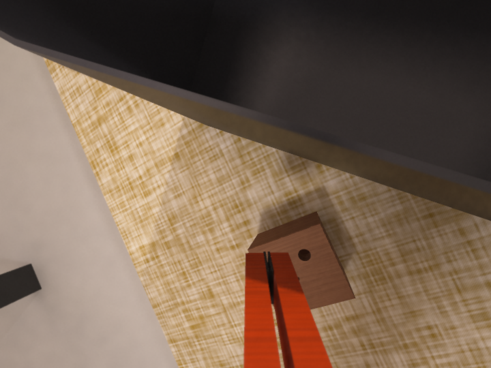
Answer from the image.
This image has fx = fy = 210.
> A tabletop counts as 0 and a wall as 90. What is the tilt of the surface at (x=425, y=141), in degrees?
0 degrees
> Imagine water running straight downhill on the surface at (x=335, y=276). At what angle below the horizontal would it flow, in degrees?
0 degrees
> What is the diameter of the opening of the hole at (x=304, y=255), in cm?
1.0 centimetres
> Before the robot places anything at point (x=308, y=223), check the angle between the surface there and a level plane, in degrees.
89 degrees
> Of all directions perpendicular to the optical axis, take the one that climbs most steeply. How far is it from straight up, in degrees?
74 degrees
